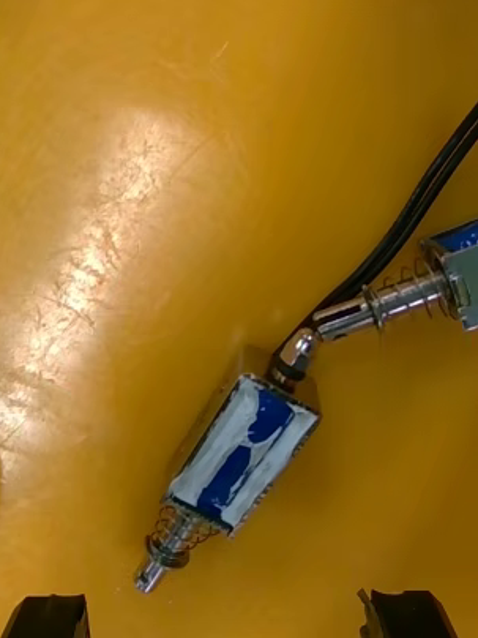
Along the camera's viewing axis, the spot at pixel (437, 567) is 4.9 in out.
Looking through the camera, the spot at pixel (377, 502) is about 4.8 in away.
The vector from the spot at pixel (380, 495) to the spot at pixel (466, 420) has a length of 0.9 in.
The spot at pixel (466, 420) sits 4.6 in from the camera.
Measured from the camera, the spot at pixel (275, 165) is 4.2 in away.
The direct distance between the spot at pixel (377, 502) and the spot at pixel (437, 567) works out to 0.8 in.
